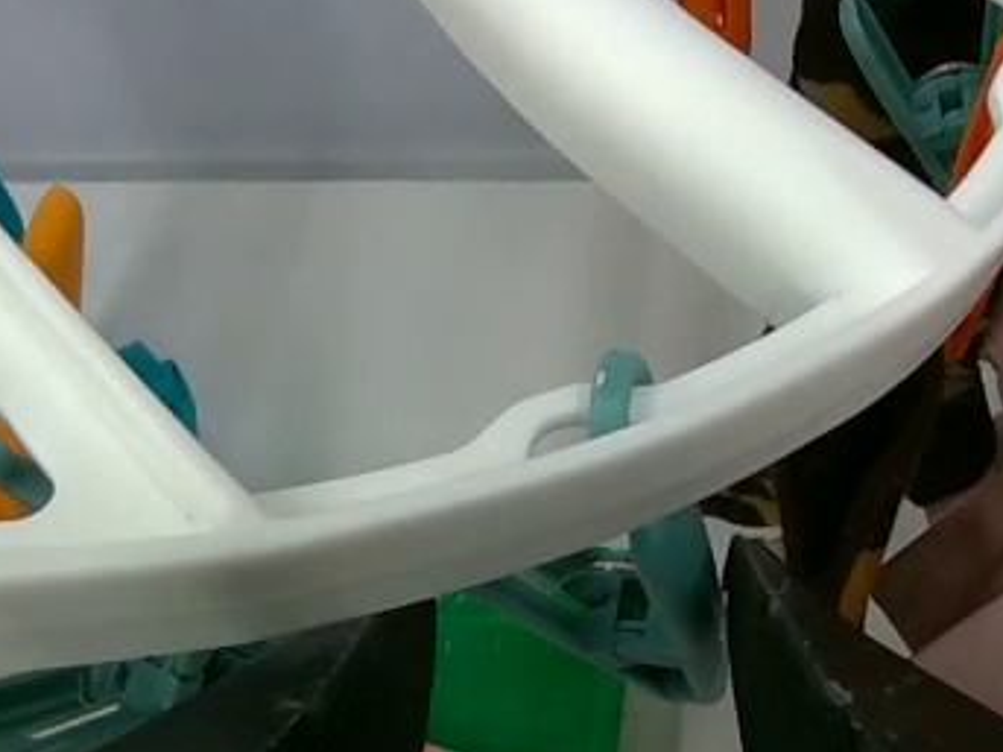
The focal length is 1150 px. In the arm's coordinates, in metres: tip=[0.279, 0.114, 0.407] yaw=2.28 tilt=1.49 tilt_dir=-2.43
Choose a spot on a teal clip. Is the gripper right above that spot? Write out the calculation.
Teal clip: at (636, 610)
Spot straight below the gripper: (574, 571)
Offset right in the image: about 0.007 m
Offset up in the image: about -0.004 m
Image right, in the arm's axes = (cos(yaw), sin(yaw)) = (cos(2.28), sin(2.28)) = (-0.651, 0.759)
Image up, in the arm's axes = (-sin(yaw), cos(yaw)) = (-0.759, -0.651)
Move = offset right * image right + offset up * image up = 0.007 * (-0.651, 0.759) + (-0.004) * (-0.759, -0.651) = (-0.002, 0.008) m
New position = tip + move = (0.279, 0.114) + (-0.002, 0.008) = (0.277, 0.122) m
Length of the move = sqrt((-0.002)^2 + 0.008^2) = 0.008 m
Lined up (within 0.02 m)? 0.008 < 0.02, so yes
